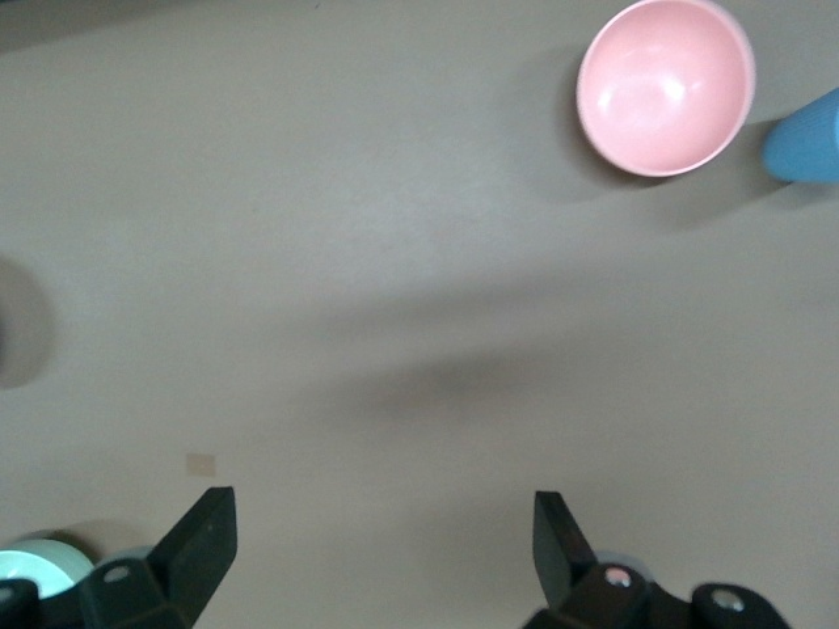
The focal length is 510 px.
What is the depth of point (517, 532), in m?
0.51
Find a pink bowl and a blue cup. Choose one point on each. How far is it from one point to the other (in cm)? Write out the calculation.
Pink bowl: at (665, 84), depth ≈ 43.2 cm
Blue cup: at (802, 144), depth ≈ 39.2 cm
Gap across the image ≈ 11.0 cm
Depth gap = 43.2 − 39.2 = 4.0 cm
Distance = √(gap across the image² + depth gap²) = √(11.0² + 4.0²) = 11.7 cm
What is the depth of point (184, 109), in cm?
46.4
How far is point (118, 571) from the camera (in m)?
0.10
